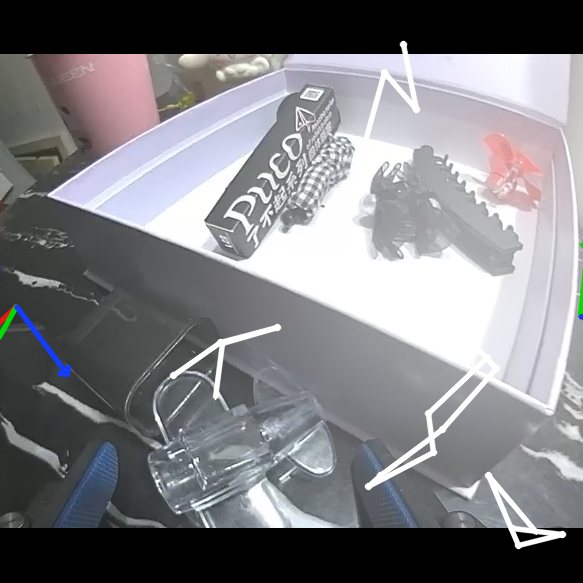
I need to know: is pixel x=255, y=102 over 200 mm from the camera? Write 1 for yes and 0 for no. 1
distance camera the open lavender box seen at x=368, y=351 95 mm
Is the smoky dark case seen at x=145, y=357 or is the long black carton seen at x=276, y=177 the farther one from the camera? The long black carton
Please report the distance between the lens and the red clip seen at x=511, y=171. 204 mm
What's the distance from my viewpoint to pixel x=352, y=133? 293 mm
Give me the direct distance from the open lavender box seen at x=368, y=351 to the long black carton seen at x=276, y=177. 121 mm
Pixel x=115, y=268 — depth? 167 mm
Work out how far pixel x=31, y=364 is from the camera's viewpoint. 88 mm
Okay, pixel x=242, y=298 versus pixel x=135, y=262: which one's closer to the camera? Pixel x=242, y=298
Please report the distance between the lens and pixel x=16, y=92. 714 mm
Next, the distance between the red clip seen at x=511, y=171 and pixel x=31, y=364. 260 mm
